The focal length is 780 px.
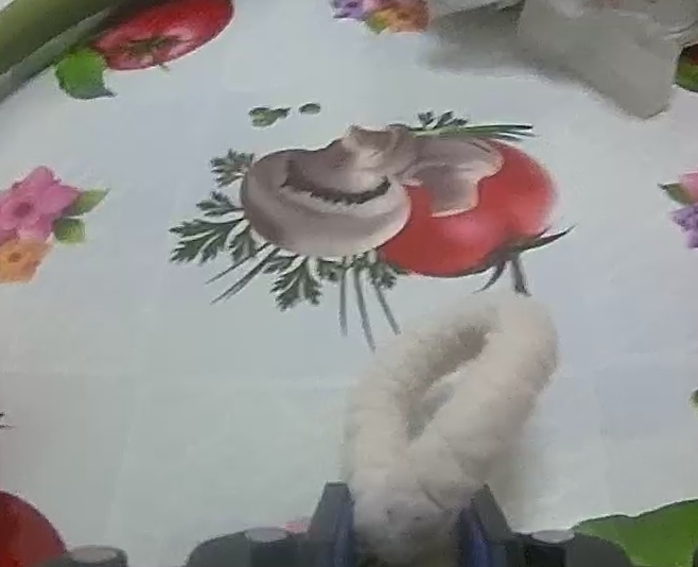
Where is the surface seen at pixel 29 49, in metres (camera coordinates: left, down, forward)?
(0.142, -0.104, 0.318)

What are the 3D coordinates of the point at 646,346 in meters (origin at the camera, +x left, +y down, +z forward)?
(-0.082, 0.017, 0.207)

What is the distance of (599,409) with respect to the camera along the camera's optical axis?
0.641 ft

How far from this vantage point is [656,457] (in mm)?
184

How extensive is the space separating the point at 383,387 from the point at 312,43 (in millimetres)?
204

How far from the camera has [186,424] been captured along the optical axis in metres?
0.206

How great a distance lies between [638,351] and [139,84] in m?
0.219

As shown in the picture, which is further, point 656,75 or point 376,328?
point 656,75

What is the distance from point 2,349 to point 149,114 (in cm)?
11.3

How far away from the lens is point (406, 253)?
23.9 cm

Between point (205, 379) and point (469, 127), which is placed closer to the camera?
point (205, 379)

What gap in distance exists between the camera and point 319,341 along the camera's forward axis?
0.723ft

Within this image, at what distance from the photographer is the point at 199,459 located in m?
0.198

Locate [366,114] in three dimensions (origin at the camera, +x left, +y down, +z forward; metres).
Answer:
(-0.006, -0.062, 0.284)

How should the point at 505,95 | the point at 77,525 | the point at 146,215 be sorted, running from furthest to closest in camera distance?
the point at 505,95
the point at 146,215
the point at 77,525

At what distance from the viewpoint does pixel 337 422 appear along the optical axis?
202 millimetres

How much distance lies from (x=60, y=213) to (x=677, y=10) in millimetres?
250

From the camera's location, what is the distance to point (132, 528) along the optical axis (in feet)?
0.613

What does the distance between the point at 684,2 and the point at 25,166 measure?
26.8 cm

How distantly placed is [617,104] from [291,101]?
0.404 ft

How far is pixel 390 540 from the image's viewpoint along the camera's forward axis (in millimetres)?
121

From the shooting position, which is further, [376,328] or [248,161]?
[248,161]

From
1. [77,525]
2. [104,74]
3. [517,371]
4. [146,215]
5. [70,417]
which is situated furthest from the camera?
[104,74]
